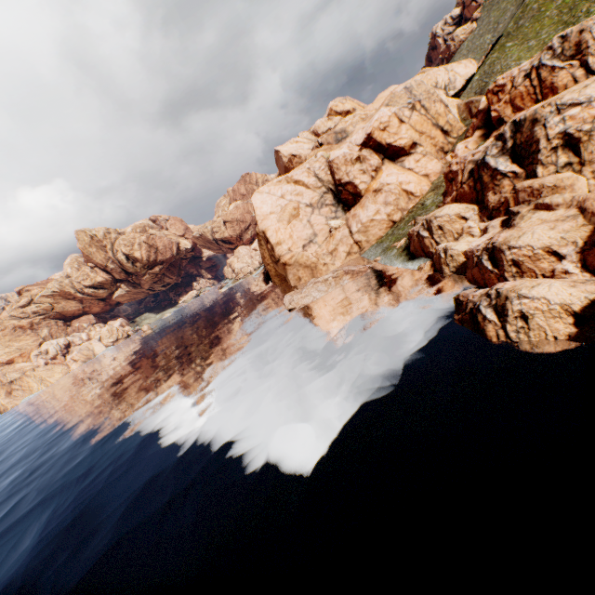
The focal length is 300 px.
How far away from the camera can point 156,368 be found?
4888 centimetres

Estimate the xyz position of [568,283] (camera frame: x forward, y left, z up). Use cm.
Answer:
(1534, -1398, 74)

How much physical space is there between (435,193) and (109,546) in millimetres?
52298

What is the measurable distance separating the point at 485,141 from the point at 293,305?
40.8 m

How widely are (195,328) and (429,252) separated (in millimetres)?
51177

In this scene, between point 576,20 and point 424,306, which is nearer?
point 424,306

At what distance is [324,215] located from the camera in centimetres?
6150

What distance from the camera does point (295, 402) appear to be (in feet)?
66.0

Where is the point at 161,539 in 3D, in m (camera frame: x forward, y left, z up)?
(14.87, 6.81, -12.10)

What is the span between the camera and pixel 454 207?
95.8 feet

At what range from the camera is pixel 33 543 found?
19984 mm

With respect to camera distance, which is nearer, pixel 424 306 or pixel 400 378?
pixel 400 378

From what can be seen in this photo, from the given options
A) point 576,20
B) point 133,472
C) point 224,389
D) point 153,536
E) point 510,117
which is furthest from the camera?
point 576,20

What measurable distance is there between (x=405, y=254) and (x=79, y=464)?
41005 mm

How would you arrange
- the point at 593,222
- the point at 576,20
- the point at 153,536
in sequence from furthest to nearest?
1. the point at 576,20
2. the point at 593,222
3. the point at 153,536

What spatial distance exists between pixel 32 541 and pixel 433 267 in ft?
124

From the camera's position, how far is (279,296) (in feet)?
176

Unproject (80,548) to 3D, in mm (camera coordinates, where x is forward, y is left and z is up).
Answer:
(17281, 12610, -14554)

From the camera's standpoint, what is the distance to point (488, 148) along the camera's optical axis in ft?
87.9

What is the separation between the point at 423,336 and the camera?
19.9 m

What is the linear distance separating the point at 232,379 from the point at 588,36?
57.3m

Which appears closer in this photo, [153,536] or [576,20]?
[153,536]

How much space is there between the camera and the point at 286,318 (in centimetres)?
3888
